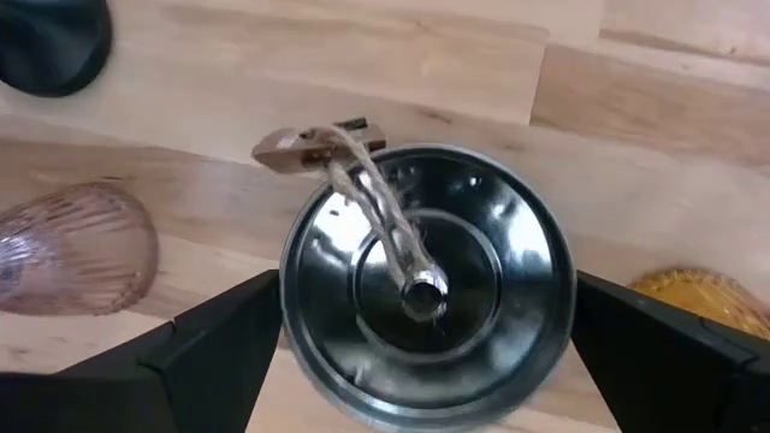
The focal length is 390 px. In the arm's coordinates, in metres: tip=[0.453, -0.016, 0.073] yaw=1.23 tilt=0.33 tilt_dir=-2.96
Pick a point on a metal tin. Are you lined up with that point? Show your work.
Metal tin: pixel (421, 377)
Spot straight below the gripper: (435, 285)
Error right in the picture: about -0.002 m
Error up in the picture: about -0.020 m
Picture right, in the arm's axes = (cos(yaw), sin(yaw)) = (cos(1.23), sin(1.23)) = (0.334, 0.942)
Picture up, in the arm's axes = (-sin(yaw), cos(yaw)) = (-0.942, 0.334)
Move = error right * picture right + error up * picture up = -0.002 * (0.334, 0.942) + (-0.020) * (-0.942, 0.334) = (0.018, -0.009) m
Target = tip + move = (0.453, -0.016) + (0.018, -0.009) = (0.471, -0.025) m
Distance to move = sqrt(0.018^2 + (-0.009)^2) = 0.02012 m
Lined up (within 0.02 m)? 0.02012 >= 0.02, so no
